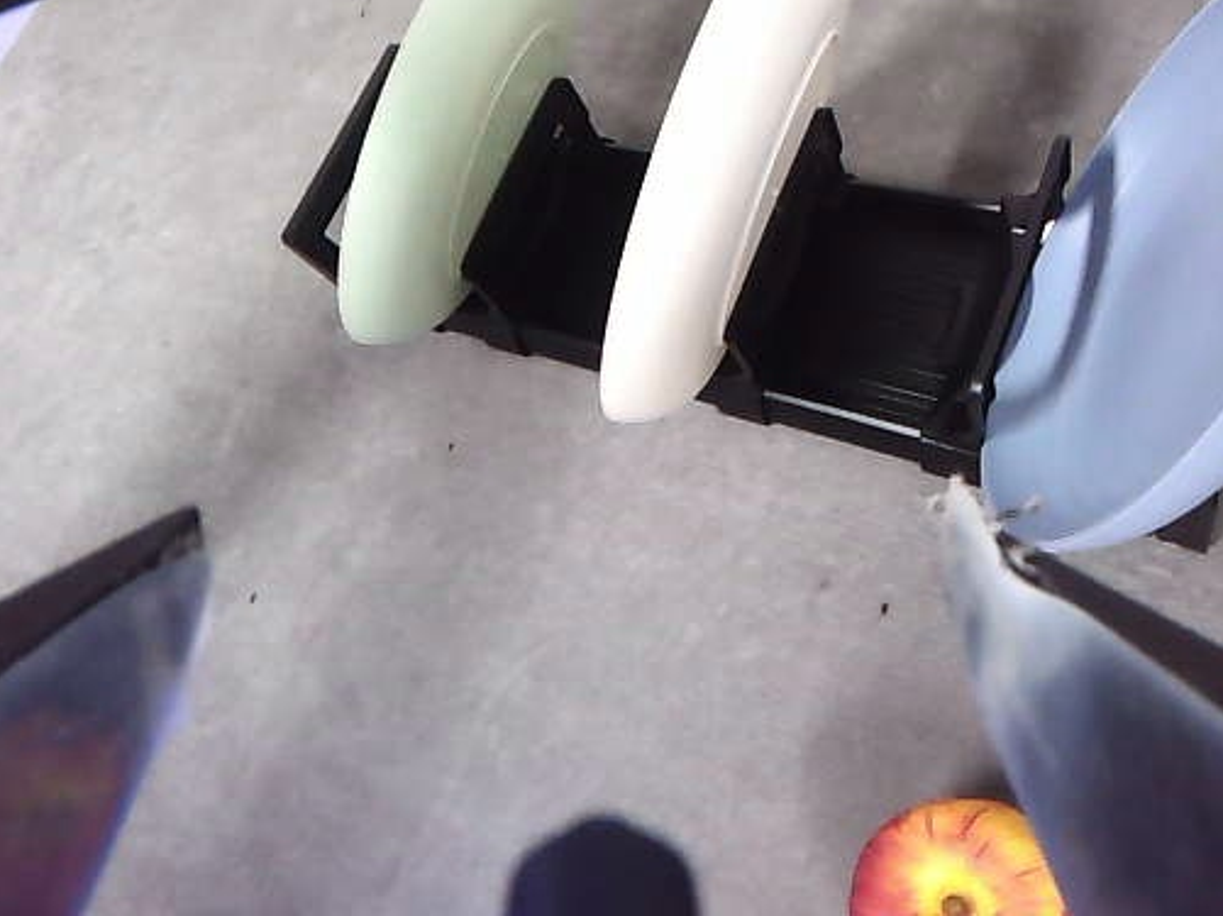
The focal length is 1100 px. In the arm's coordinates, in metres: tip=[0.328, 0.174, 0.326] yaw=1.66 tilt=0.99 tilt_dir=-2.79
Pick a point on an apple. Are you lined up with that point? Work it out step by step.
Apple: at (958, 865)
Where the gripper would land if lowered straight down: (888, 839)
Error right in the image ~ 0.018 m
Error up in the image ~ -0.008 m
Image right, in the arm's axes = (cos(yaw), sin(yaw)) = (cos(1.66), sin(1.66)) = (-0.089, 0.996)
Image up, in the arm's axes = (-sin(yaw), cos(yaw)) = (-0.996, -0.089)
Move = error right * image right + error up * image up = 0.018 * (-0.089, 0.996) + (-0.008) * (-0.996, -0.089) = (0.006, 0.019) m
New position = tip + move = (0.328, 0.174) + (0.006, 0.019) = (0.334, 0.193) m
Distance to move = sqrt(0.006**2 + 0.019**2) = 0.01992 m
Lined up (within 0.02 m)? 0.01992 < 0.02, so yes
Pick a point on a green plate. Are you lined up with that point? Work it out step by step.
Green plate: at (457, 111)
Where the gripper would land if lowered straight down: (888, 839)
Error right in the image ~ -0.105 m
Error up in the image ~ 0.230 m
Image right, in the arm's axes = (cos(yaw), sin(yaw)) = (cos(1.66), sin(1.66)) = (-0.089, 0.996)
Image up, in the arm's axes = (-sin(yaw), cos(yaw)) = (-0.996, -0.089)
Move = error right * image right + error up * image up = -0.105 * (-0.089, 0.996) + 0.230 * (-0.996, -0.089) = (-0.220, -0.125) m
New position = tip + move = (0.328, 0.174) + (-0.220, -0.125) = (0.108, 0.049) m
Distance to move = sqrt((-0.220)**2 + (-0.125)**2) = 0.253 m
Lined up (within 0.02 m)? 0.253 >= 0.02, so no
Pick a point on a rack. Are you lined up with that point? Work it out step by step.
Rack: at (884, 318)
Where the gripper would land if lowered straight down: (888, 839)
Error right in the image ~ 0.022 m
Error up in the image ~ 0.202 m
Image right, in the arm's axes = (cos(yaw), sin(yaw)) = (cos(1.66), sin(1.66)) = (-0.089, 0.996)
Image up, in the arm's axes = (-sin(yaw), cos(yaw)) = (-0.996, -0.089)
Move = error right * image right + error up * image up = 0.022 * (-0.089, 0.996) + 0.202 * (-0.996, -0.089) = (-0.203, 0.004) m
New position = tip + move = (0.328, 0.174) + (-0.203, 0.004) = (0.125, 0.178) m
Distance to move = sqrt((-0.203)**2 + 0.004**2) = 0.203 m
Lined up (within 0.02 m)? 0.203 >= 0.02, so no
